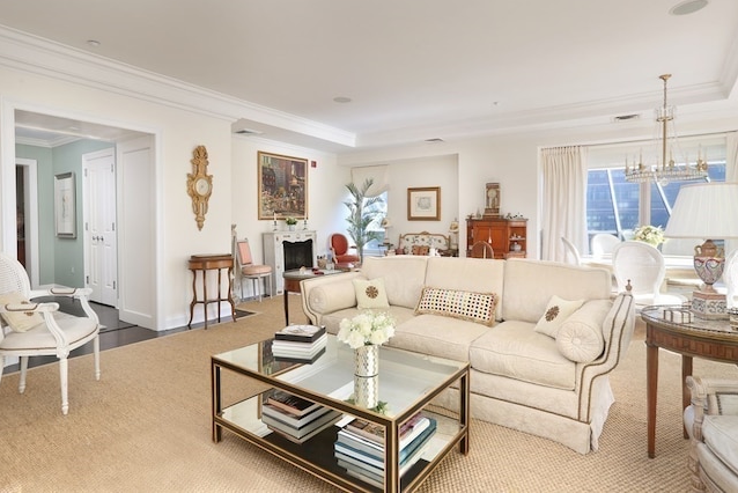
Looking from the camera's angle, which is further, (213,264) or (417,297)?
(213,264)

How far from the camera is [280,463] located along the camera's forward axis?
6.98 ft

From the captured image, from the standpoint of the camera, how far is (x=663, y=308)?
7.39 ft

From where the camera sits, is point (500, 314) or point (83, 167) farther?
point (83, 167)

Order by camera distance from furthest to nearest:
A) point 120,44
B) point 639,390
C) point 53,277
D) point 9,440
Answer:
point 53,277
point 120,44
point 639,390
point 9,440

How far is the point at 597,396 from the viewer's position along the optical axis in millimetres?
2245

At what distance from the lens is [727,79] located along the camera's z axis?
4322 mm

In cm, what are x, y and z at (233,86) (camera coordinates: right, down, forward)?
(-156, -184, 474)

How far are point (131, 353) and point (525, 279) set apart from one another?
3.56 m

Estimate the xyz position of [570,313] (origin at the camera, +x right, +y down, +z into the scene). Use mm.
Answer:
(1298, 428, 2657)

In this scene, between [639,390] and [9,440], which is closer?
[9,440]

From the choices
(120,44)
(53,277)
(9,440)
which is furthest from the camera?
(53,277)

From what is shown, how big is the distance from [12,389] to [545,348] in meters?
3.75

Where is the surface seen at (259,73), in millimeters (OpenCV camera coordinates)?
(-1155, -1826, 4357)

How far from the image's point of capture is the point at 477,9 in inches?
121

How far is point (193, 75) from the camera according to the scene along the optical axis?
173 inches

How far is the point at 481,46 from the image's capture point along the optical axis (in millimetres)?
3726

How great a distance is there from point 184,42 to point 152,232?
2.10 metres

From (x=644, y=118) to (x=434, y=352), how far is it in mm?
4900

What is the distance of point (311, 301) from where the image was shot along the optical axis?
3516 mm

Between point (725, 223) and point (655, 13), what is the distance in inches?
84.4

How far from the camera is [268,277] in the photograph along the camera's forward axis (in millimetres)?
6766

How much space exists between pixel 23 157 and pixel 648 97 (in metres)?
9.08
